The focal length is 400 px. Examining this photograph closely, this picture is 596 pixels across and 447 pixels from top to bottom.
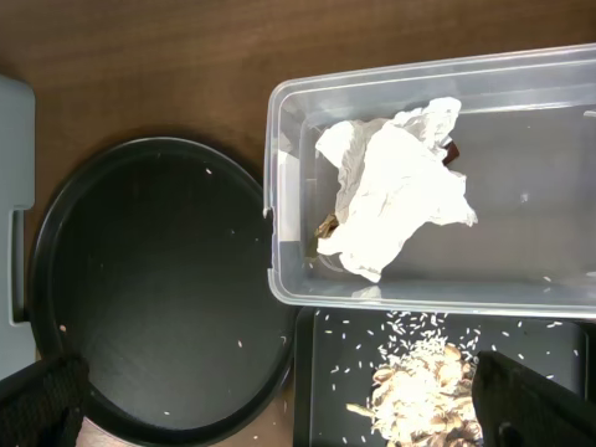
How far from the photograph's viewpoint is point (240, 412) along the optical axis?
1.442 ft

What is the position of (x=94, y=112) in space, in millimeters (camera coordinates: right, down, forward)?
(-262, -143, 505)

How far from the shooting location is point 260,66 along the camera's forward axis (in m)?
0.455

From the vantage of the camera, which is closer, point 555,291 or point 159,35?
point 555,291

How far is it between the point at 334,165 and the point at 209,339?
24.0 cm

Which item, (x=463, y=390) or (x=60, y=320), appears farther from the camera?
(x=60, y=320)

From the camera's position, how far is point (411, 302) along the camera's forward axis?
1.021 feet

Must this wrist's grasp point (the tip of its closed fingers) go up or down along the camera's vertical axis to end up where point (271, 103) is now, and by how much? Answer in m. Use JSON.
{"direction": "up", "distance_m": 0.135}

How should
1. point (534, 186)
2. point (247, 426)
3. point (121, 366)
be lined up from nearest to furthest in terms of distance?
point (534, 186), point (247, 426), point (121, 366)

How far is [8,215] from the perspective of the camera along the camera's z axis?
19.16 inches

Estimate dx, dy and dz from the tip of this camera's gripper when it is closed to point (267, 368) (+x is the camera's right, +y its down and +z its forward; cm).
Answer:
(-2.9, 12.3, 34.3)

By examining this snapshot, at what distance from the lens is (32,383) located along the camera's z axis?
7.3 cm

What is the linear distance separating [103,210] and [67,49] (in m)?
0.228

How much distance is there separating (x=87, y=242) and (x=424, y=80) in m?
0.429

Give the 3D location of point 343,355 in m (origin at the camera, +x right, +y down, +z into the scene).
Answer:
(0.046, 0.137, 0.419)

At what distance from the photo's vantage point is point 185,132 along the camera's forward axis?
474 mm

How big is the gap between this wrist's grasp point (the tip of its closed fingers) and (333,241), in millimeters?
278

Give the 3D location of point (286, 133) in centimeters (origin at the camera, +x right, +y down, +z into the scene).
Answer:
(-1.1, -8.0, 35.7)

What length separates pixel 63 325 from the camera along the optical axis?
0.503 meters

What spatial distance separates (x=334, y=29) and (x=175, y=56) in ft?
0.635

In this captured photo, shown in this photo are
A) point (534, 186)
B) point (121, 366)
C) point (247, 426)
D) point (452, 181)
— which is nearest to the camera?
point (452, 181)

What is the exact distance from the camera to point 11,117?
49.5cm

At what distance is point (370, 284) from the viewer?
1.268 ft

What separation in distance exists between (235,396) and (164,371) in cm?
9.2

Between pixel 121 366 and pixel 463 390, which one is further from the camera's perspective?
pixel 121 366

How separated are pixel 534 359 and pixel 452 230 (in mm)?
138

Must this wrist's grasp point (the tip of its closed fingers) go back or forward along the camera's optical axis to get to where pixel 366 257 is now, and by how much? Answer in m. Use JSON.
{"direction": "forward", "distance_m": 0.283}
